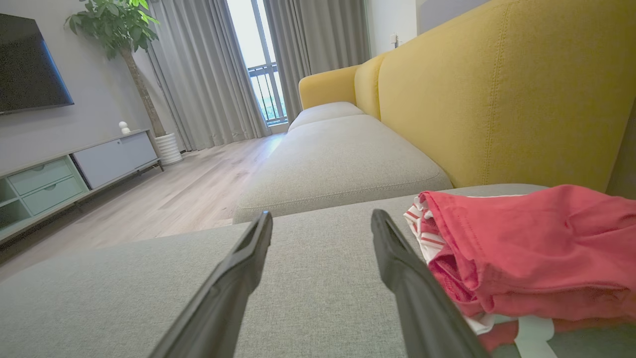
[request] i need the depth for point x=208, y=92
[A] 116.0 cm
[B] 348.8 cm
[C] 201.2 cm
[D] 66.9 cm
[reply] [B]
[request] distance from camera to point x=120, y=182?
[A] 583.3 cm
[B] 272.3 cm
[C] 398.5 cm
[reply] [B]
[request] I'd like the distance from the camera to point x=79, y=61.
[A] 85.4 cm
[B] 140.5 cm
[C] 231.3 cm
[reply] [C]
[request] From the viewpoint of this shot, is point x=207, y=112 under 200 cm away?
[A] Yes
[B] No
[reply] [B]
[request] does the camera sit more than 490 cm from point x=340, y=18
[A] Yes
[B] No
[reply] [B]
